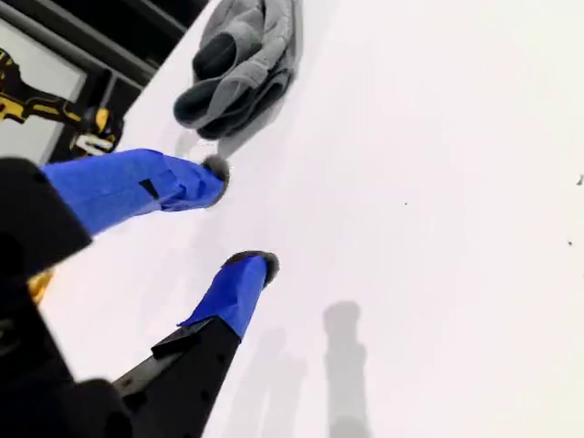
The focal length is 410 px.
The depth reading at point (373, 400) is 6.0 inches.
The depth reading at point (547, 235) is 5.3 inches.
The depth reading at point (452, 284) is 5.9 inches.
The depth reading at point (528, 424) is 4.6 inches.
